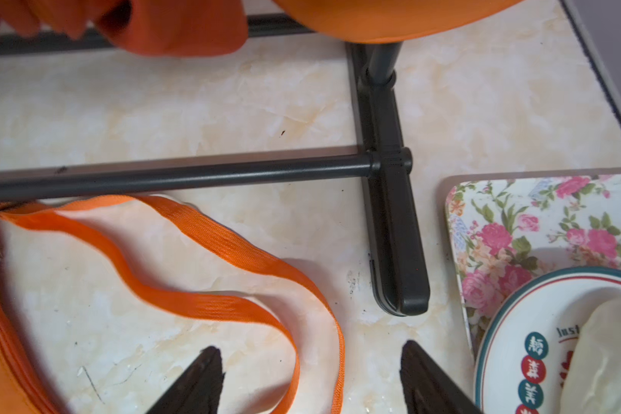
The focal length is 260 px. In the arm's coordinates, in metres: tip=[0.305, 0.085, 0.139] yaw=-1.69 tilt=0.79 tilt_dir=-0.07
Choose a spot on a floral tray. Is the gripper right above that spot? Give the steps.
Floral tray: at (530, 227)
Going straight down, the gripper lands at: (325, 331)
Error right in the image ≈ 0.190 m
Error up in the image ≈ 0.083 m
Image right, in the arm's axes = (cos(yaw), sin(yaw)) = (cos(-1.69), sin(-1.69)) = (-0.119, -0.993)
Image up, in the arm's axes = (-sin(yaw), cos(yaw)) = (0.993, -0.119)
Move = error right × image right + error up × image up = 0.190 × (-0.119, -0.993) + 0.083 × (0.993, -0.119) = (0.060, -0.199) m
New position = tip + move = (0.305, 0.085) + (0.060, -0.199) = (0.365, -0.114) m
Distance to move = √(0.060² + (-0.199)²) = 0.208 m
Lined up (within 0.02 m)? 0.208 ≥ 0.02, so no
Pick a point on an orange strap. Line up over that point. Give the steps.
Orange strap: at (35, 216)
Going straight down, the gripper lands at: (325, 331)
Error right in the image ≈ -0.276 m
Error up in the image ≈ 0.093 m
Image right, in the arm's axes = (cos(yaw), sin(yaw)) = (cos(-1.69), sin(-1.69)) = (-0.119, -0.993)
Image up, in the arm's axes = (-sin(yaw), cos(yaw)) = (0.993, -0.119)
Move = error right × image right + error up × image up = -0.276 × (-0.119, -0.993) + 0.093 × (0.993, -0.119) = (0.125, 0.263) m
New position = tip + move = (0.305, 0.085) + (0.125, 0.263) = (0.430, 0.348) m
Distance to move = √(0.125² + 0.263²) = 0.291 m
Lined up before moving (within 0.02 m)? 0.291 ≥ 0.02, so no
